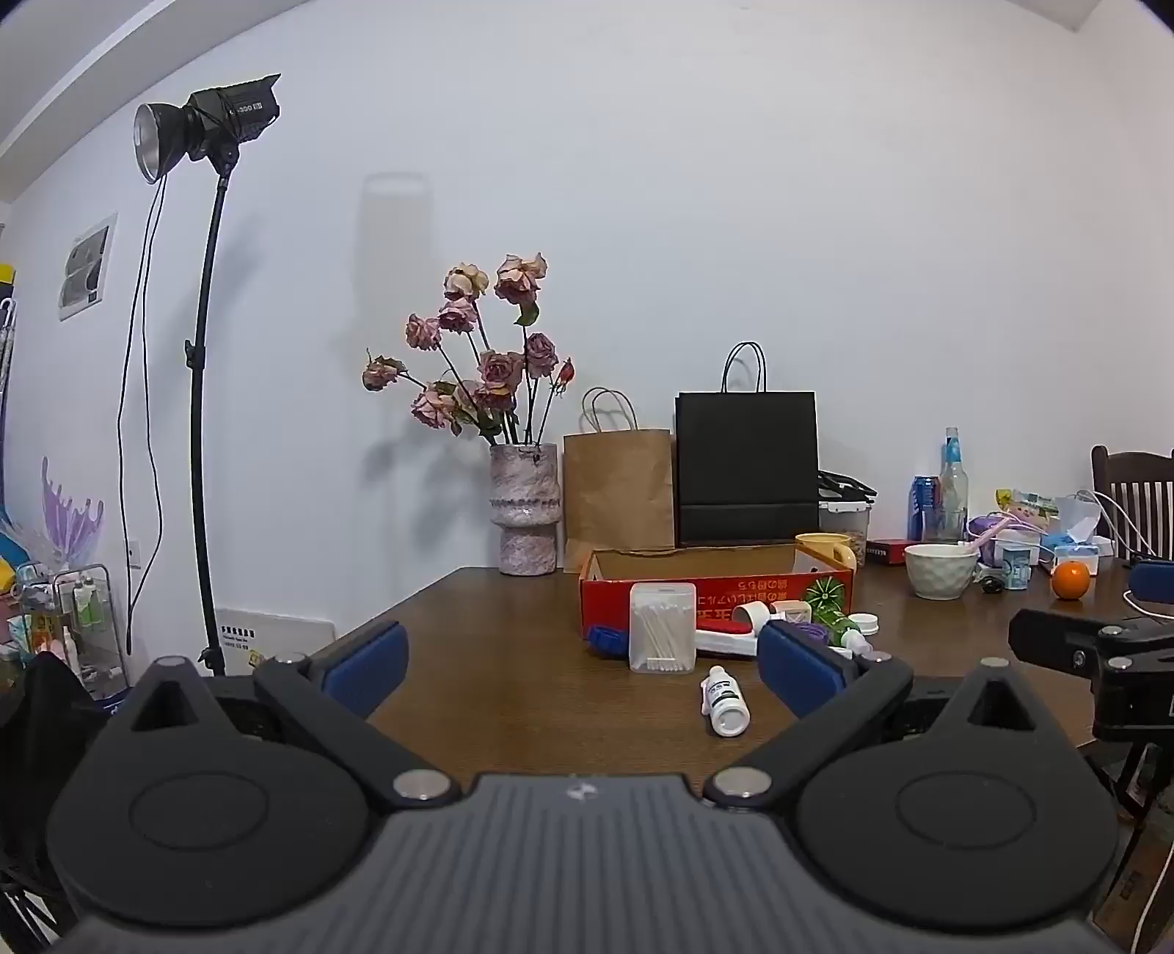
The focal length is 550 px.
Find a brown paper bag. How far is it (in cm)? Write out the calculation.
Position in the image: (617, 475)
Edge pixels: (563, 480), (671, 479)
Apparent span = sqrt((671 - 563)^2 + (480 - 479)^2) = 108 px
Actual span ≈ 20.6 cm
Distance from the camera = focal length * actual span / apparent span = 550 * 20.6 / 108 = 104.9 cm
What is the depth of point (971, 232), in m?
0.938
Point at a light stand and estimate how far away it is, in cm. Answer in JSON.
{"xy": [221, 117], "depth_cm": 71.7}
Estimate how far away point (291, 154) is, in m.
1.135
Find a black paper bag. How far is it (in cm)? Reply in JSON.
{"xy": [748, 452], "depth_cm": 93.4}
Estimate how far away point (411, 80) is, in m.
1.084
